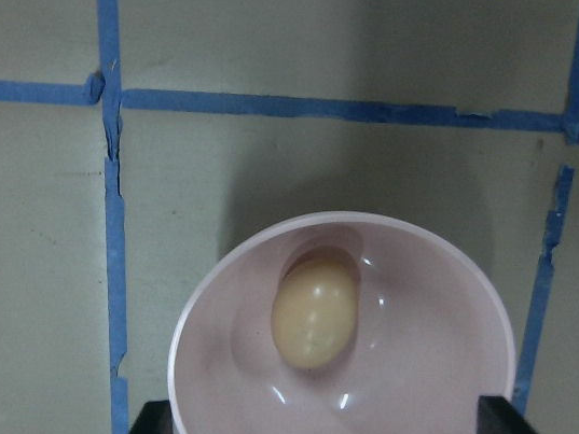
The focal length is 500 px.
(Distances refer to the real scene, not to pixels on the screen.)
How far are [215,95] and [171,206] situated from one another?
0.062m

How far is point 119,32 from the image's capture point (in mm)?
243

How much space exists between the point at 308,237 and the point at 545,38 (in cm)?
15.4

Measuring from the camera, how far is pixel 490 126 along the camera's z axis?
0.855 feet

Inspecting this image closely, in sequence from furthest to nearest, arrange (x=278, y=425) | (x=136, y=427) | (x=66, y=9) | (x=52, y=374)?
(x=52, y=374)
(x=278, y=425)
(x=66, y=9)
(x=136, y=427)

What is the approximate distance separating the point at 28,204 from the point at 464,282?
22.3 centimetres

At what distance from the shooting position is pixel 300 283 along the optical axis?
249 mm

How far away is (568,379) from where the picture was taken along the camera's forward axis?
299 millimetres

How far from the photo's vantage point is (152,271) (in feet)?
0.899

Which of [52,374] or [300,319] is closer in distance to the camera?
[300,319]

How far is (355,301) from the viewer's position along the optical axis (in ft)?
0.830

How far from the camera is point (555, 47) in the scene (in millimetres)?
252

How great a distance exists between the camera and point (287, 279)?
0.842 feet

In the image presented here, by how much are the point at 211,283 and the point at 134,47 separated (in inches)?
4.93

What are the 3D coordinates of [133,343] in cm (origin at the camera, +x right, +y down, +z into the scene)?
(-9.0, 7.3, 28.4)

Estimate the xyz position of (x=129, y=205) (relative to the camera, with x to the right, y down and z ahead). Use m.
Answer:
(-0.085, -0.006, 0.264)

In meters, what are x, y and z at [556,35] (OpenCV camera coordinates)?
(0.133, -0.090, 0.250)

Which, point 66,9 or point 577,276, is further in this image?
point 577,276

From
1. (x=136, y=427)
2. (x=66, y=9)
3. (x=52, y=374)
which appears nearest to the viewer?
(x=136, y=427)

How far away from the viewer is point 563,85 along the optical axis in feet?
0.841

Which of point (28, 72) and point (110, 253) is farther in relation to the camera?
point (110, 253)

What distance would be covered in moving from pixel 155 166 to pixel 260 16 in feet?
0.299

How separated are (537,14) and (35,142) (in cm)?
25.9
